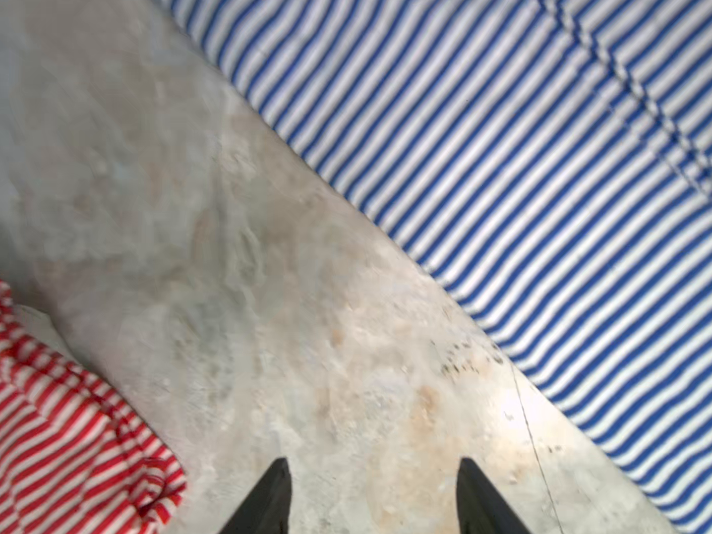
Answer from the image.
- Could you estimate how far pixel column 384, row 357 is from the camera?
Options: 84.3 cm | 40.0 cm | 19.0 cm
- 19.0 cm
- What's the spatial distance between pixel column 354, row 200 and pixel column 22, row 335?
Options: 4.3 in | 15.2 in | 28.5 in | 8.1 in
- 8.1 in
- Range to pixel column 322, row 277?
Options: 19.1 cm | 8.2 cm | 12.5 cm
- 19.1 cm
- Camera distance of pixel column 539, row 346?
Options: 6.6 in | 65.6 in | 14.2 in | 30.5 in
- 6.6 in
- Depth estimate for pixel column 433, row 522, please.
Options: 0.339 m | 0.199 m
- 0.199 m
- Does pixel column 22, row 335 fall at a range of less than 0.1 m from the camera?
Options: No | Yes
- No
